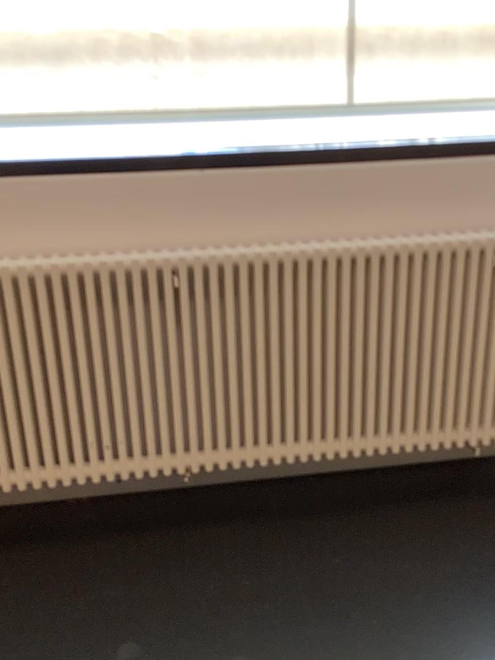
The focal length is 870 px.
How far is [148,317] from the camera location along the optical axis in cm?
275

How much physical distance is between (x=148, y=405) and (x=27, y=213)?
0.70 meters

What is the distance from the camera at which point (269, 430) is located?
290 centimetres

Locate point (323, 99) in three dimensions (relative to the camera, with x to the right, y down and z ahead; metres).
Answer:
(0.24, -0.73, 2.83)

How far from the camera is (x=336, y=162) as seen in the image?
2.70m

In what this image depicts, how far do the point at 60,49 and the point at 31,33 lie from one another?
9cm

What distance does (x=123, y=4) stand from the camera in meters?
2.61

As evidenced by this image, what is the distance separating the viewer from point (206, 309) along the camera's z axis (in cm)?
278

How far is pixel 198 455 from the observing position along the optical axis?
290cm

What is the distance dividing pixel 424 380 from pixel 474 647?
0.96 m

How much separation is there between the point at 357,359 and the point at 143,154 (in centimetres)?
93

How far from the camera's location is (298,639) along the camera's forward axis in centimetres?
227

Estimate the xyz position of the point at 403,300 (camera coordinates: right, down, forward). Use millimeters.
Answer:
(500, -94, 2799)

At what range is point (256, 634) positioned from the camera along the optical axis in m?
2.29

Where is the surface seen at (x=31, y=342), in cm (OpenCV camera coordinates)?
(-66, 4, 268)

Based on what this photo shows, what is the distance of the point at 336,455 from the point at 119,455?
28.7 inches

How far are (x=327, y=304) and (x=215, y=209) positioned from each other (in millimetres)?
464

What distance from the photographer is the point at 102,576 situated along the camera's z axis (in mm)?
2574
